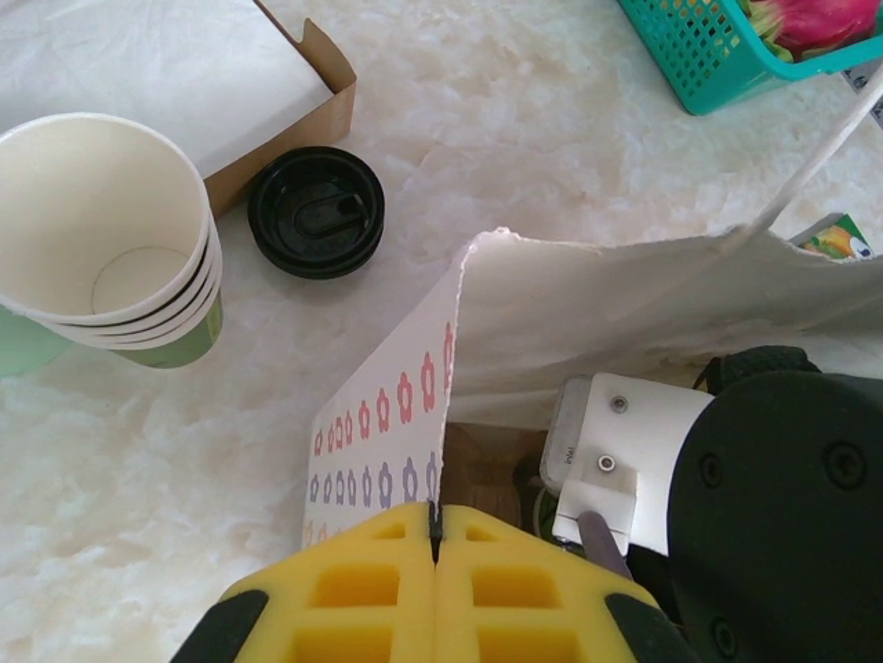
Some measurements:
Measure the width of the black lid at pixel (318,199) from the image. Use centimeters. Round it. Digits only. 9
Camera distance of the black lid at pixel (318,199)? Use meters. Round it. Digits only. 0.38
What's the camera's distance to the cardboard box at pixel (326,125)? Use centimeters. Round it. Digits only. 38
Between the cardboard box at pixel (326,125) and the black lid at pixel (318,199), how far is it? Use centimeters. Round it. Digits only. 5
